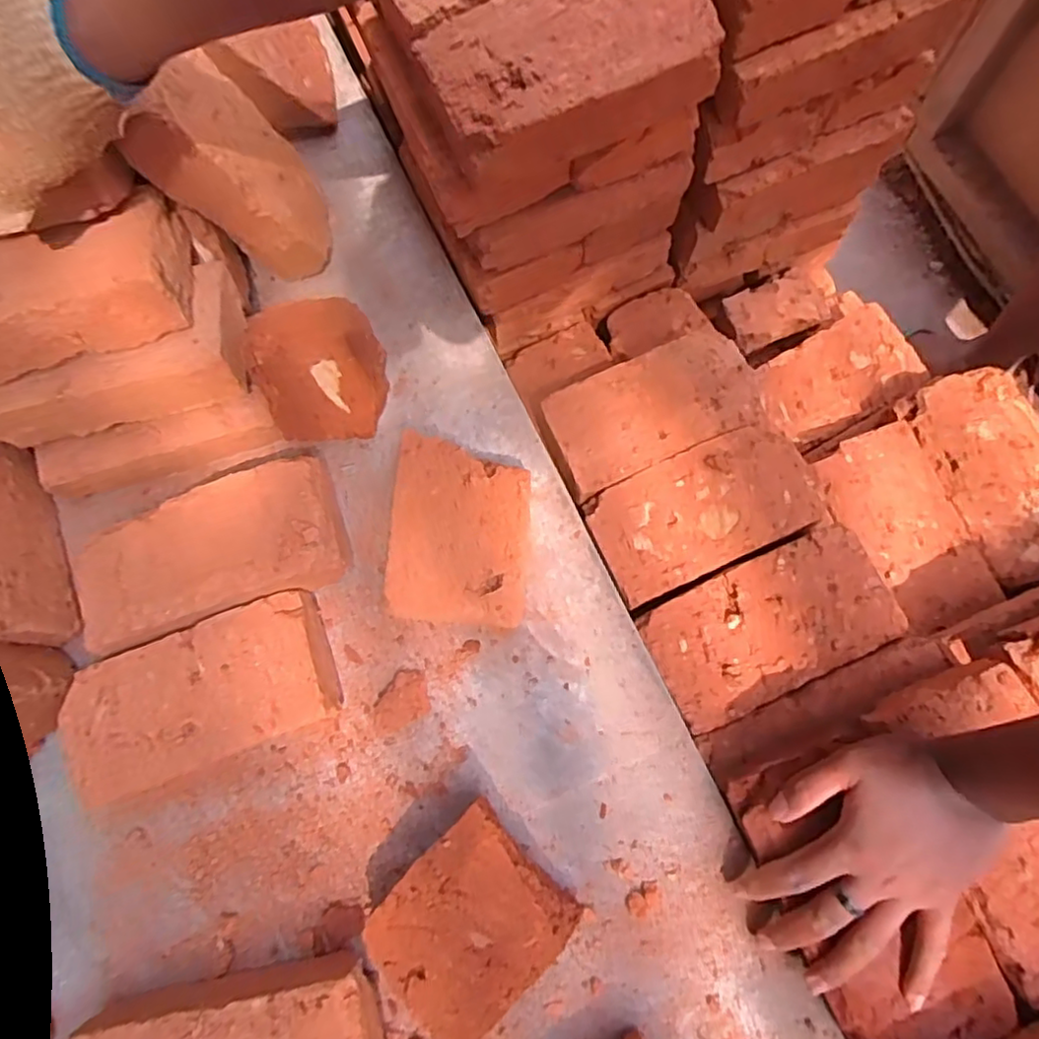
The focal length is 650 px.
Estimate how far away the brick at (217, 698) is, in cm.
49.1
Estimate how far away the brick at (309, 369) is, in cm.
52.2
